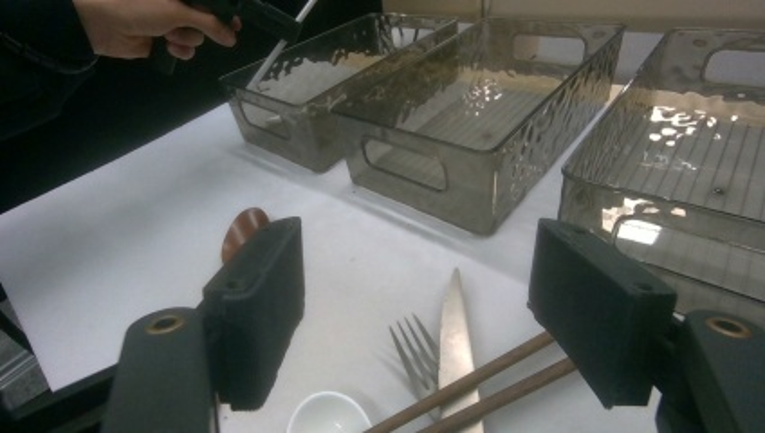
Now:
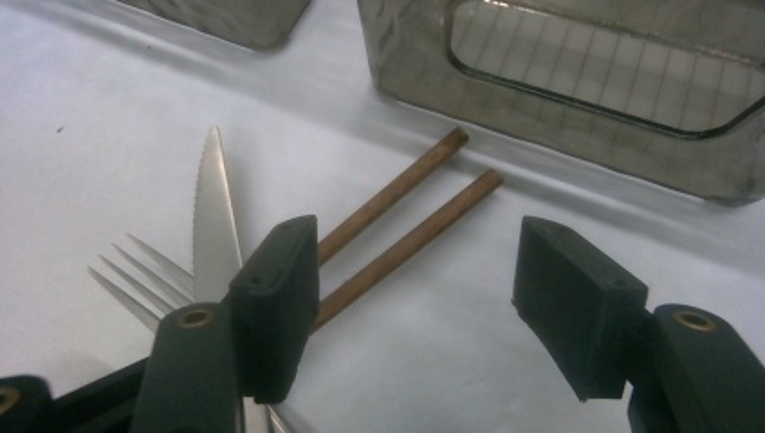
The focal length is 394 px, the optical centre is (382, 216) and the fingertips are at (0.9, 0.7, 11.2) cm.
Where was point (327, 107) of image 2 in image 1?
[520, 271]
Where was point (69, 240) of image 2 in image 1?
[352, 319]
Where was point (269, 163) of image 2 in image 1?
[482, 297]
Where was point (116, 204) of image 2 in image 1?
[383, 304]
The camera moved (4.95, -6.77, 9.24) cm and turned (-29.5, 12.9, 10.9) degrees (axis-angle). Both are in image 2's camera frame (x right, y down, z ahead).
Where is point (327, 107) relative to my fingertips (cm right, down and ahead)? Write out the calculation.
Same point in image 1: (520, 271)
Lens distortion: small
With the camera's turn undone = (520, 271) rotated by (29.5, -12.9, -10.9) degrees = (420, 43)
Shift in x = 420 − 327 = 93 px
Pixels from centre = 420 − 382 = 38 px
Depth = (focal length × move right − pixels from centre × move ahead) ÷ shift = (394 × 4.95 − 38 × 9.24) ÷ 93 = (1950.3 − 351.12) ÷ 93 = 1599.18 ÷ 93 = 17.2 cm
Right of the camera = (x − centre x) × depth ÷ focal length = (327 − 382) × 17.2 ÷ 394 = -2.4 cm
Down from the camera = (y − centre y) × depth ÷ focal length = (107 − 216) × 17.2 ÷ 394 = -4.8 cm
From the fingertips = (right, down, depth) − fingertips = (-2.4, -4.8, 17.2) − (0.9, 0.7, 11.2) = (-3.3, -5.5, 6.0) cm
If I closed now, would that point be between the fingertips? no
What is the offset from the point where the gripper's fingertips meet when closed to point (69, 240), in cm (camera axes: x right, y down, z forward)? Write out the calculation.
Same point in image 1: (352, 319)
Lens distortion: small
With the camera's turn undone = (352, 319) rotated by (29.5, -12.9, -10.9) degrees = (259, 125)
Shift in x = 259 − 69 = 190 px
Pixels from centre = 259 − 382 = -123 px
Depth = (focal length × move right − pixels from centre × move ahead) ÷ shift = (394 × 4.95 − (-123) × 9.24) ÷ 190 = (1950.3 − (-1136.52)) ÷ 190 = 3086.82 ÷ 190 = 16.2 cm
Right of the camera ≈ -13.0 cm
Down from the camera ≈ 1.0 cm
From the fingertips = (right, down, depth) − fingertips = (-13.0, 1.0, 16.2) − (0.9, 0.7, 11.2) = (-13.9, 0.3, 5.0) cm
If I closed now, would that point be between the fingertips? no
